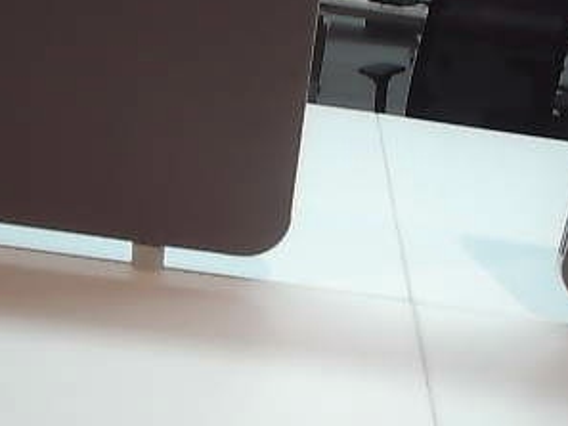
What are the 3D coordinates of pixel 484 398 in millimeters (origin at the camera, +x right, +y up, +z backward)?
(123, -113, -520)

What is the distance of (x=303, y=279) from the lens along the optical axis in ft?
2.186

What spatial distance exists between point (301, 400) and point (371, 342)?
0.100m

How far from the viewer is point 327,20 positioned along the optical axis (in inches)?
148.36

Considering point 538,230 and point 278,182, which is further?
point 538,230

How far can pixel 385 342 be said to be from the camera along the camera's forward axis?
1.897 feet

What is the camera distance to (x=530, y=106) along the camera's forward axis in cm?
285.4

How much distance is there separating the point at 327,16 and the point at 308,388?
3396mm

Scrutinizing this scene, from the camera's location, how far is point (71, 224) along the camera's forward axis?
62.9 centimetres

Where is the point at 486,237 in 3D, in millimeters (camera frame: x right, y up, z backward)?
(193, -24, -824)

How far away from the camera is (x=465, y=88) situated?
9.580ft

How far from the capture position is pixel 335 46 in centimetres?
379.6

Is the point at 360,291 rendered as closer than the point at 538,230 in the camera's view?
Yes

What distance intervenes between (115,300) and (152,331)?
0.168 feet

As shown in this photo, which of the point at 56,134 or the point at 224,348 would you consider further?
the point at 56,134

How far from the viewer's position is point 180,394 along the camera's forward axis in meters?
0.483

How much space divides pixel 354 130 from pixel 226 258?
0.550 metres

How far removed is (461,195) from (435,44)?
6.803ft

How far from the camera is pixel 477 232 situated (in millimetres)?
840

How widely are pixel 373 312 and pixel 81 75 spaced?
260 millimetres

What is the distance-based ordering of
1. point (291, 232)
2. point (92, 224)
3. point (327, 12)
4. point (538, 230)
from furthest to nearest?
1. point (327, 12)
2. point (538, 230)
3. point (291, 232)
4. point (92, 224)

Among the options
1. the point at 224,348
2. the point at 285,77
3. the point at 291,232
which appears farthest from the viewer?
the point at 291,232

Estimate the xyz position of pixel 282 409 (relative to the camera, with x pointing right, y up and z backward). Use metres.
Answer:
(-0.001, -0.111, -0.479)
